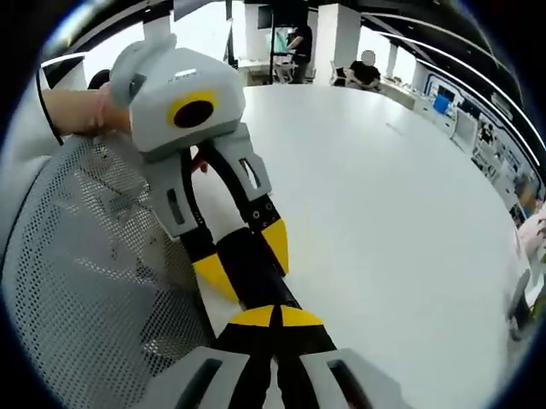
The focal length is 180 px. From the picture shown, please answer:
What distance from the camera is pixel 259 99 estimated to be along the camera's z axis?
46.6 cm

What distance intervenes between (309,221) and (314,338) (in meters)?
0.141

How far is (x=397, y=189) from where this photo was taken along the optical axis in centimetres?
23.6

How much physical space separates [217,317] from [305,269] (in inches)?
3.61

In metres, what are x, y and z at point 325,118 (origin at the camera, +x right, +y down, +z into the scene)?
(0.125, -0.245, 0.379)

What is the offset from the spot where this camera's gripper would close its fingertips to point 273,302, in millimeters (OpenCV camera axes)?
(-12, 9, -2)

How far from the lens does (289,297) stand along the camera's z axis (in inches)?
5.20

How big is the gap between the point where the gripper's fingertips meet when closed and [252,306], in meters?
0.030

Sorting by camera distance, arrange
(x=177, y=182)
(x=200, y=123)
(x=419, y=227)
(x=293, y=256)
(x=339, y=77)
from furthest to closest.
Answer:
(x=339, y=77)
(x=419, y=227)
(x=293, y=256)
(x=177, y=182)
(x=200, y=123)

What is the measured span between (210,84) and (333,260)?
0.173 metres

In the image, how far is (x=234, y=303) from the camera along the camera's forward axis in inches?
5.48

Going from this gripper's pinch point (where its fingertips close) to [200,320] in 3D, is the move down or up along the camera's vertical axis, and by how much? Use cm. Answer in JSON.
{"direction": "down", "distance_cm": 4.0}

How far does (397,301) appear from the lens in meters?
0.138

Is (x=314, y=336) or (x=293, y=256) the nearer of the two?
(x=314, y=336)

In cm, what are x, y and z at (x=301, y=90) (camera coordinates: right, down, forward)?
(10.5, -49.6, 56.3)

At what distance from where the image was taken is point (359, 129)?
1.187 feet

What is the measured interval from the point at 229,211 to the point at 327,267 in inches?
4.76

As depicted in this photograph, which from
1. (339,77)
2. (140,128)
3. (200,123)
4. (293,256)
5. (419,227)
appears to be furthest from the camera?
(339,77)

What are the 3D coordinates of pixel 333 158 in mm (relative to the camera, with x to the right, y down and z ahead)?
(97, -97, 271)

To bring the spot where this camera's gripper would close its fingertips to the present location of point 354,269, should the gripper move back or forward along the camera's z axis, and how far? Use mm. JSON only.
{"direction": "forward", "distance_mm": 34}

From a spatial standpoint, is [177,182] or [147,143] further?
[177,182]

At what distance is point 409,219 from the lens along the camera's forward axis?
0.659 feet

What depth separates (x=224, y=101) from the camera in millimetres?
81

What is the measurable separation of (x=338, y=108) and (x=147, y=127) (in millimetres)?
541

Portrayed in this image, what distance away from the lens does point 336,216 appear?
7.91 inches

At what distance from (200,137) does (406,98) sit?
10.339ft

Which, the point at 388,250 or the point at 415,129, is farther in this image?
the point at 415,129
